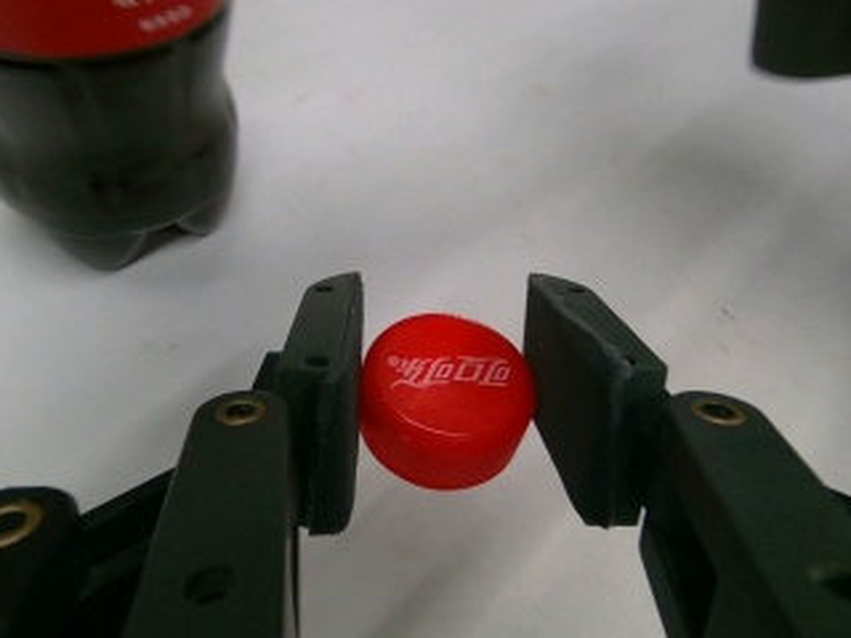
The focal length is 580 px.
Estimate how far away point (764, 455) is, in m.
0.07
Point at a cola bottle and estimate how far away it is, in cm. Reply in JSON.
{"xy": [91, 110], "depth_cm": 10.6}
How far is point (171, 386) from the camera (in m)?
0.13
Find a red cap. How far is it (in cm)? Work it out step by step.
Position in the image: (445, 373)
Edges: (448, 317), (448, 487)
Size in pixels = 487 - 317 = 170 px
Actual size ≈ 2.9 cm
Distance = focal length × actual size / size in pixels = 580 × 2.9 / 170 = 9.9 cm
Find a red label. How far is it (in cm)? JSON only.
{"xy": [14, 27], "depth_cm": 8.8}
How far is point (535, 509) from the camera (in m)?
0.14
